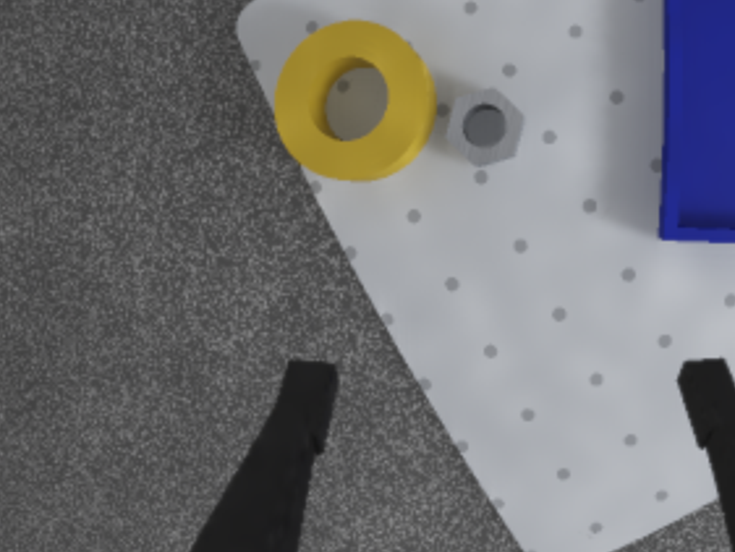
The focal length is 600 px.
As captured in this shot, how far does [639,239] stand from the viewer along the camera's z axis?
207mm

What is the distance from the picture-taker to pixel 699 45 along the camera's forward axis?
187 mm

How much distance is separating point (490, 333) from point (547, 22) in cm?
12.3

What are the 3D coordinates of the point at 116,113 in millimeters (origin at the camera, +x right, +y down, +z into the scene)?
(-127, -75, 273)

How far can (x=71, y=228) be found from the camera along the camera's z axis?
290mm

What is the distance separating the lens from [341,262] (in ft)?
0.805

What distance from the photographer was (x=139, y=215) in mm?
274

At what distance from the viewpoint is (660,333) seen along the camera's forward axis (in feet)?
0.686

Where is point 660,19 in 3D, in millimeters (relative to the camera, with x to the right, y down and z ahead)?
(111, -96, 193)

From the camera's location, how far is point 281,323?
0.843ft

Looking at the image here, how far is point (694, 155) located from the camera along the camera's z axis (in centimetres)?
19.4
